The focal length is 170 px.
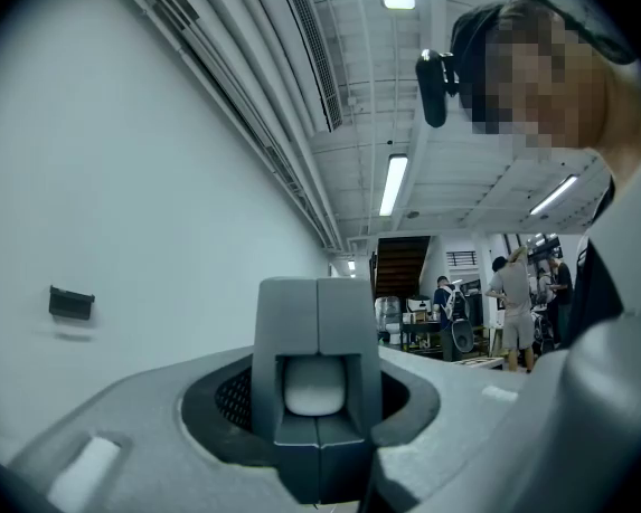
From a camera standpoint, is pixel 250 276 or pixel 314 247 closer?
pixel 250 276

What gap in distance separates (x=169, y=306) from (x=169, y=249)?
30.0 centimetres

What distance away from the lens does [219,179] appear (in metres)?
1.066

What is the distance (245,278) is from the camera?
1.322 m

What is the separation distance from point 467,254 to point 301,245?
12.839ft

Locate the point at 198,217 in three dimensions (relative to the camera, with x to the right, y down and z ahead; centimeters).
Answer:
(-75.5, -24.8, 89.4)

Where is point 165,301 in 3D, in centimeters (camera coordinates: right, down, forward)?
(-78.0, 22.6, 64.4)

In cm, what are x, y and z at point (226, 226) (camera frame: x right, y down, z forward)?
(-69.4, -22.7, 113.9)

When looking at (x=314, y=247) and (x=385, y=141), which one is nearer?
(x=385, y=141)

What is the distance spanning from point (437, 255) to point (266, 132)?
155.13 inches

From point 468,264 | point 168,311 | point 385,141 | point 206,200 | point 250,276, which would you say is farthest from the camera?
point 468,264

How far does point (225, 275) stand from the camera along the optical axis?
1.102 m

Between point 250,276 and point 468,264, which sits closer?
point 250,276

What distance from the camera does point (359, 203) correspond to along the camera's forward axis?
288.4 centimetres

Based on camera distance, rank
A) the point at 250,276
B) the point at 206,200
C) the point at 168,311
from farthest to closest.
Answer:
the point at 250,276 → the point at 206,200 → the point at 168,311

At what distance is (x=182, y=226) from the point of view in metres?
0.783

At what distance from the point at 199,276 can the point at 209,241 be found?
24.1 centimetres

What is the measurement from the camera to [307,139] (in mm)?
1425

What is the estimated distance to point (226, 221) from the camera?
1142 mm

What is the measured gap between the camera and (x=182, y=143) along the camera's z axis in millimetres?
724

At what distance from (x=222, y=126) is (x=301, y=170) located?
902 mm

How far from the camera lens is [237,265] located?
1239 millimetres

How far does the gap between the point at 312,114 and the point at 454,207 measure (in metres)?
2.616
